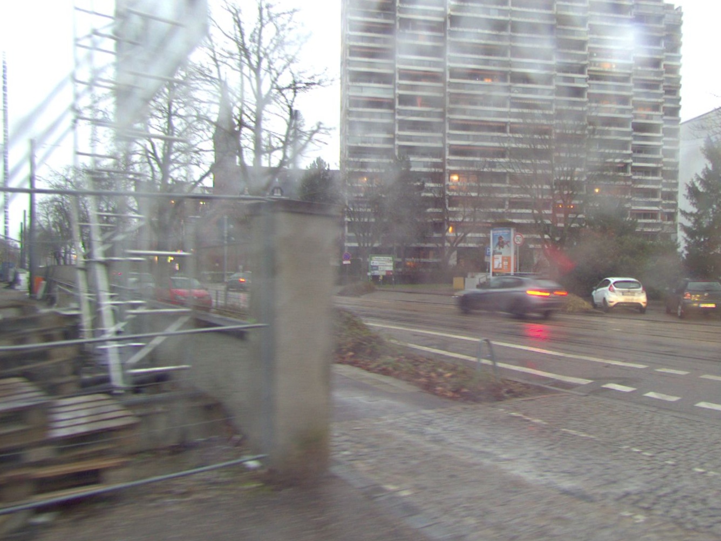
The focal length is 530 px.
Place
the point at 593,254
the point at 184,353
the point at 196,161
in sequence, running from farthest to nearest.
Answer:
the point at 593,254 > the point at 196,161 > the point at 184,353

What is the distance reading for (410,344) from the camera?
1203 centimetres

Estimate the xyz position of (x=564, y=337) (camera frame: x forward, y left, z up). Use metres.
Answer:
(12.45, -4.94, -1.55)

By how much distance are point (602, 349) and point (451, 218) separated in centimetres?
3913

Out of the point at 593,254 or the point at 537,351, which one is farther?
the point at 593,254

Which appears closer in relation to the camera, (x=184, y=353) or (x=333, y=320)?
(x=184, y=353)

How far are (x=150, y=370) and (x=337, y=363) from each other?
3.72m

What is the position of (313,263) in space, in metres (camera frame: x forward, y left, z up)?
(69.05, 5.90, 0.87)

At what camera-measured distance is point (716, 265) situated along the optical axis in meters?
23.7

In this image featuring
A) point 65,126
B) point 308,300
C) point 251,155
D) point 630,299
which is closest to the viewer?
point 65,126

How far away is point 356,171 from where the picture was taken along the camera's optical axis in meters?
63.3

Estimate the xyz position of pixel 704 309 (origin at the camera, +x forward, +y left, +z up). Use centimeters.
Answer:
(1861, -1264, -139)

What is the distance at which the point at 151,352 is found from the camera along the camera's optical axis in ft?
24.4

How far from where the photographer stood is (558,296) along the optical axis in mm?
17882

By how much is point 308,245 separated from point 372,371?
5185 cm

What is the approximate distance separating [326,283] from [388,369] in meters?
42.4

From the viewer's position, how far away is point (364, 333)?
10.2 meters

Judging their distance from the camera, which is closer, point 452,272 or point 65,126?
point 65,126

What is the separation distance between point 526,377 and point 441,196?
4454 cm

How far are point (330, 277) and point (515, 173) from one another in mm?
32073

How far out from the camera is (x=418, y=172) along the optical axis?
205 ft

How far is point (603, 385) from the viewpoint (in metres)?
7.83

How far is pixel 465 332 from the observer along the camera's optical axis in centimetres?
1363
